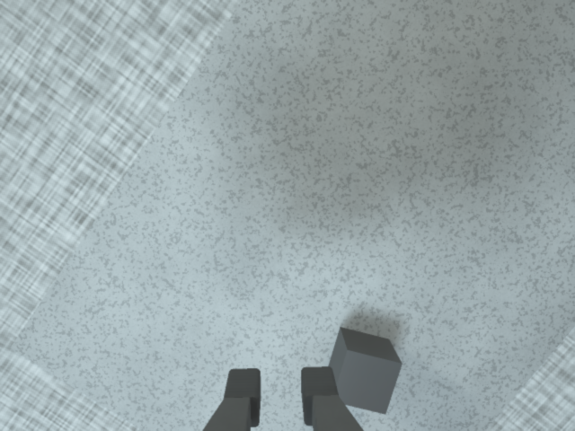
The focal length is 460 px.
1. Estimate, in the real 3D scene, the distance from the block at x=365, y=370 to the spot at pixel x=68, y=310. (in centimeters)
14
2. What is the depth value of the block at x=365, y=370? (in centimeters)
19
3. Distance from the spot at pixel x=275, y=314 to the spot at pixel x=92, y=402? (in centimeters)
10
